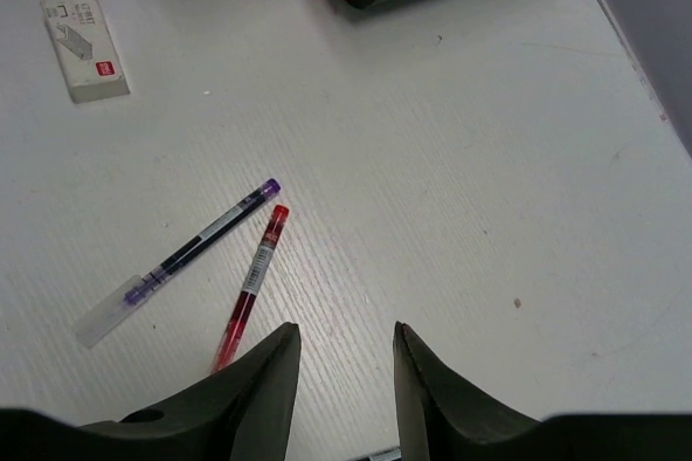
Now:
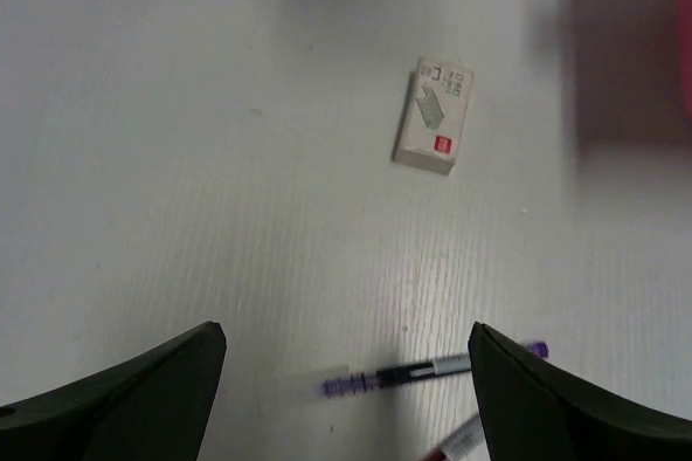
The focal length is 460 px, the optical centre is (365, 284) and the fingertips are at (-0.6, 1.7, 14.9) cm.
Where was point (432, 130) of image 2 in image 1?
[89, 60]
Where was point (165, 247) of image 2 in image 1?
out of view
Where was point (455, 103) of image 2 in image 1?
[95, 30]
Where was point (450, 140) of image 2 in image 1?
[110, 62]
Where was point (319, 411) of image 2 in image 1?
[136, 319]
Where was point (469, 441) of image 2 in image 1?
[258, 273]
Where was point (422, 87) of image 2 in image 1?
[57, 27]
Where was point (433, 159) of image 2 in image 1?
[105, 84]
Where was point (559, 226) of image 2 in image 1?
[240, 91]
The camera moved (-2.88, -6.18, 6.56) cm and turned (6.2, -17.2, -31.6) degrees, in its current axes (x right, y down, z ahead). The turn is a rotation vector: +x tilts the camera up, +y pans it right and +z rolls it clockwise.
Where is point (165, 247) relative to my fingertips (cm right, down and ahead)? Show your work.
Same point in image 1: out of view, so can't triangulate
Estimated depth ≈ 22.8 cm
Right of the camera = (x - centre x) · depth / focal length = (165 - 365) · 22.8 / 460 = -9.9 cm
Down from the camera = (y - centre y) · depth / focal length = (247 - 284) · 22.8 / 460 = -1.8 cm
Offset = (right, down, depth) - fingertips = (-9.9, -1.8, 22.8) - (-0.6, 1.7, 14.9) = (-9.3, -3.5, 7.9) cm
Between the fingers? no
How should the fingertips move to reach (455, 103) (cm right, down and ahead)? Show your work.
Same point in image 1: (95, 30)
Lens distortion: small
Corrected for the turn = (95, 30) rotated by (-6.2, 17.2, 31.6) degrees = (393, 51)
Shift in x = 393 - 455 = -62 px
Pixels from centre = 393 - 365 = 28 px
Depth = (focal length · move right - pixels from centre · move ahead) / shift = (460 · (-2.88) - 28 · 6.56) / (-62) = (-1324.8 - 183.68) / (-62) = -1508.48 / (-62) = 24.3 cm
Right of the camera = (x - centre x) · depth / focal length = (455 - 365) · 24.3 / 460 = 4.8 cm
Down from the camera = (y - centre y) · depth / focal length = (103 - 284) · 24.3 / 460 = -9.6 cm
Offset = (right, down, depth) - fingertips = (4.8, -9.6, 24.3) - (-0.6, 1.7, 14.9) = (5.4, -11.3, 9.4) cm
Between the fingers? no
